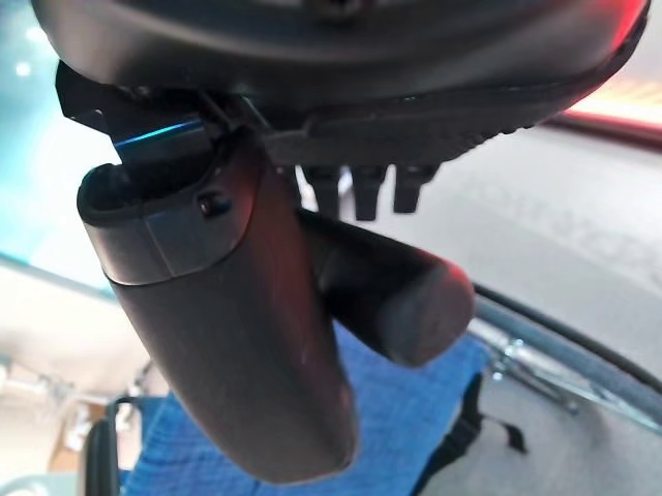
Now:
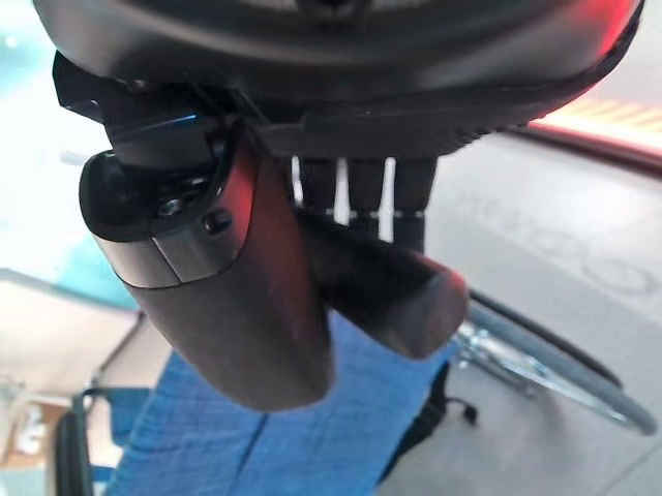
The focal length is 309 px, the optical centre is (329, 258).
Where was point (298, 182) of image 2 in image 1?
hidden
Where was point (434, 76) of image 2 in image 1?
on the gripper
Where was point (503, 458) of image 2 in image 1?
[546, 482]
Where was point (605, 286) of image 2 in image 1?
out of view
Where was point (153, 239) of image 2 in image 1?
on the gripper
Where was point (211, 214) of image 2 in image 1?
on the gripper
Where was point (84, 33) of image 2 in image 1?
on the gripper
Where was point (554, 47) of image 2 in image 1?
on the gripper
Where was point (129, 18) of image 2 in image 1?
on the gripper
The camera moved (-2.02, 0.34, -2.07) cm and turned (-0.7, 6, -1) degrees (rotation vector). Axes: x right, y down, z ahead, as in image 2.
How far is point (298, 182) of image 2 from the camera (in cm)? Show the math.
Same point in image 1: hidden, so can't triangulate
Estimated depth ≈ 12.5 cm
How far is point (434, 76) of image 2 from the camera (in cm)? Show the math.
Same point in image 1: it moves with the camera, so can't triangulate
Estimated depth ≈ 5.0 cm
